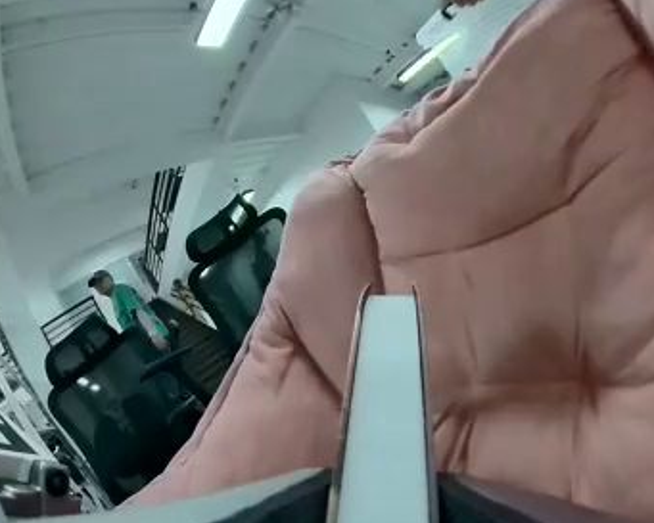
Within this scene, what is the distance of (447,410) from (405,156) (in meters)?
0.277

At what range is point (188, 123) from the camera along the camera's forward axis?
112.08 inches

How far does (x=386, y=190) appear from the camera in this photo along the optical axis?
35.3 cm

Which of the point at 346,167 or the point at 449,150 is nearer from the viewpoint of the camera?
the point at 449,150

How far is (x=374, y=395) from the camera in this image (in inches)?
3.80

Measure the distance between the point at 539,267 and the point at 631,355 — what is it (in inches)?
4.12

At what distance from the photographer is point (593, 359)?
0.142 meters

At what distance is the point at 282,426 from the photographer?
0.985ft

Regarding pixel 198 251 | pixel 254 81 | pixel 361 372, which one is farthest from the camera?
pixel 254 81

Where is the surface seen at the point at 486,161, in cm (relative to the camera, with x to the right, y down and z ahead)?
(13.8, -9.6, 23.9)

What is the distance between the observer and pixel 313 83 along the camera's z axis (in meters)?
3.317

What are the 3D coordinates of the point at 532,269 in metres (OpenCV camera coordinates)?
(0.172, -0.001, 0.210)

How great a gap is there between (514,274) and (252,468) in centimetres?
33.4

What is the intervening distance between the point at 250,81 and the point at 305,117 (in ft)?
3.674

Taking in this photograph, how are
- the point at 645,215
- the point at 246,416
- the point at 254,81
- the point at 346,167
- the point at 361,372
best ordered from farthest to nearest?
the point at 254,81 > the point at 346,167 > the point at 246,416 > the point at 645,215 > the point at 361,372

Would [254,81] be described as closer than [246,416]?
No

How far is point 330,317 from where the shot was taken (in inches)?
14.67

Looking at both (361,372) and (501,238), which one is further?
(501,238)

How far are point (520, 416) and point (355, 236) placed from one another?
0.993ft

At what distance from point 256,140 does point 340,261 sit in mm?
3505

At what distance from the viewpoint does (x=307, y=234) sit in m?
0.439

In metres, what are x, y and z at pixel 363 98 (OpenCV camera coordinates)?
(0.377, -1.999, 3.465)

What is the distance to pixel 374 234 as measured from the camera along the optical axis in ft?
1.332
